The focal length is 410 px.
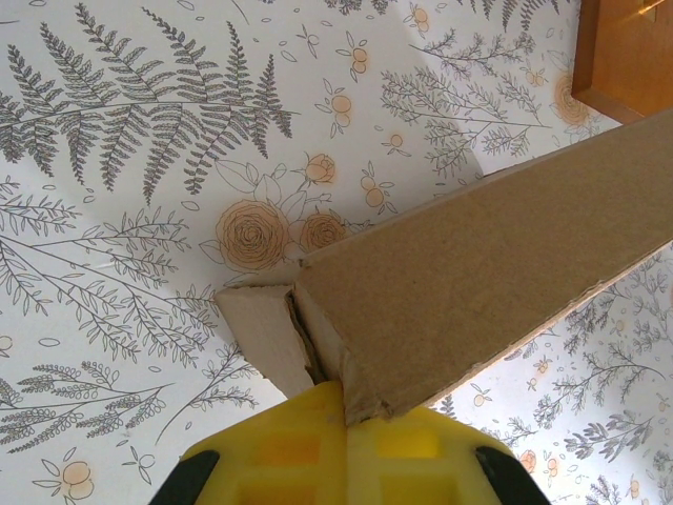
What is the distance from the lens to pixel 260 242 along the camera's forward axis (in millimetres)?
228

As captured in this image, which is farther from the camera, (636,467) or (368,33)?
(636,467)

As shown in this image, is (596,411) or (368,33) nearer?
(368,33)

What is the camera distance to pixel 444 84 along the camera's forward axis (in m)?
0.287

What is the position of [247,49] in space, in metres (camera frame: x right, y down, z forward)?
(-0.053, -0.116, 0.232)

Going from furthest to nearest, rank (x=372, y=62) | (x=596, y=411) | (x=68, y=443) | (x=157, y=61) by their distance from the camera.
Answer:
(x=596, y=411)
(x=372, y=62)
(x=157, y=61)
(x=68, y=443)

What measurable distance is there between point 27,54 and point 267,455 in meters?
0.220

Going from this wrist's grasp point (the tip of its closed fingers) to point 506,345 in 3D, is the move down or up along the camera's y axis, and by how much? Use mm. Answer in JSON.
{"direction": "up", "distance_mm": 18}

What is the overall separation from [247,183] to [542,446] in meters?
0.281

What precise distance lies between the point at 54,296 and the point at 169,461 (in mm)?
97

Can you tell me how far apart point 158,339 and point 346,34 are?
212mm

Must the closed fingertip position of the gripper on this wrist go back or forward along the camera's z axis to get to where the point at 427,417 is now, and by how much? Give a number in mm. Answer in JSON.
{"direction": "back", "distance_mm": 21}

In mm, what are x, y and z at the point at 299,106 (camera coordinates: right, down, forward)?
(-24, -87, 242)

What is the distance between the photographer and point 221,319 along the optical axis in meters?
0.217

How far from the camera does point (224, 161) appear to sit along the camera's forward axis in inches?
8.77

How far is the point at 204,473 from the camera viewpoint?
0.058 metres

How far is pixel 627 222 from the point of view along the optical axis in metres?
0.100

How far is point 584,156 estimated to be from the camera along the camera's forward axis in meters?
0.122

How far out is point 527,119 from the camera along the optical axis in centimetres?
31.7

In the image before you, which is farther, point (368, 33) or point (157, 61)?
point (368, 33)

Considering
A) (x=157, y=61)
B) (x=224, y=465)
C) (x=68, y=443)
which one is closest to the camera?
(x=224, y=465)

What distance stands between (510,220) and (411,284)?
34 millimetres

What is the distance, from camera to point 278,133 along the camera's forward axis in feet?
0.775

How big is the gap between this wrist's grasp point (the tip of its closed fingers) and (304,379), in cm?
1.7

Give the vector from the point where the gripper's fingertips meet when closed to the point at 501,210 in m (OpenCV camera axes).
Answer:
(0.038, -0.045, 0.008)

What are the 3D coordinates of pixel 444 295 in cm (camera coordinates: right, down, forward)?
(2.1, 0.8, 8.2)

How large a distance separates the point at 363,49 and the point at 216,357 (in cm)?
20.8
